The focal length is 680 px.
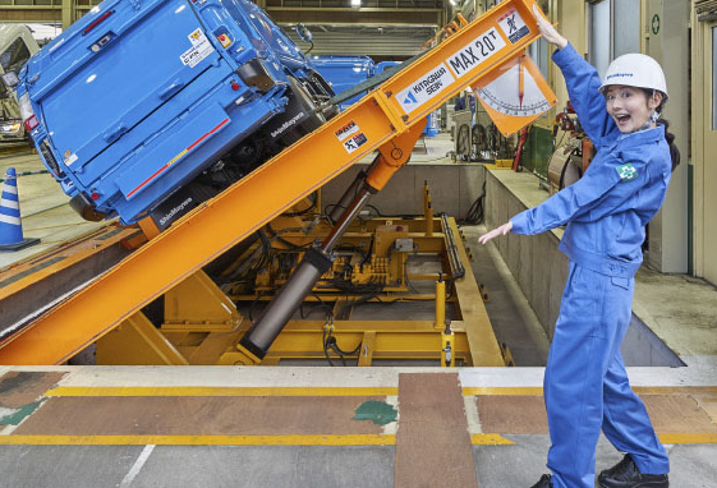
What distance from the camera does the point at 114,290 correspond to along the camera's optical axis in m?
4.59

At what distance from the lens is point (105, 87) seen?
182 inches

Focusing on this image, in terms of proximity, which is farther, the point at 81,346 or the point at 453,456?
the point at 81,346

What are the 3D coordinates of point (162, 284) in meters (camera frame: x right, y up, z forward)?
(-1.35, -0.28, 4.63)

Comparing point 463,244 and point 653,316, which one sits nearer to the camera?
point 653,316

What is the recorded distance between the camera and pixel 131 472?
291 cm

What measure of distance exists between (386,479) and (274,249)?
6.38 meters

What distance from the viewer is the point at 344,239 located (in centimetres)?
1037

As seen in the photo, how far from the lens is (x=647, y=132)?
8.17ft

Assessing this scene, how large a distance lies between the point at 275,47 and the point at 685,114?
3.53m

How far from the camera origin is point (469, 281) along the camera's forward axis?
7729 millimetres

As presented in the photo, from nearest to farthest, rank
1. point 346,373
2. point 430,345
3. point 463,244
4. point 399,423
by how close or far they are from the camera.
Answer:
point 399,423, point 346,373, point 430,345, point 463,244

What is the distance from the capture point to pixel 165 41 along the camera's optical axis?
4.57m

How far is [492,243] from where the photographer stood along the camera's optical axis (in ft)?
38.9

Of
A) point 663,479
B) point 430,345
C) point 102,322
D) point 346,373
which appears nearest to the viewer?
point 663,479

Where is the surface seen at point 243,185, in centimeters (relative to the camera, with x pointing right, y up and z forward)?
(-79, 40, 459)

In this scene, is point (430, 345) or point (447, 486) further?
point (430, 345)

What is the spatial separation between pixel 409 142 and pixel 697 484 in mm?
3633

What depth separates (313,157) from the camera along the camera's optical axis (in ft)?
15.3

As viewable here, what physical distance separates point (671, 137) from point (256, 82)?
2774mm

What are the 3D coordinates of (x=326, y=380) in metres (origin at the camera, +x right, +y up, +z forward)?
(-0.18, -0.76, 3.77)

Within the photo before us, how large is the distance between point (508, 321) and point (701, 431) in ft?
15.7

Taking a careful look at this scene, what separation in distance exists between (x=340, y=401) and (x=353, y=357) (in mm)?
2744
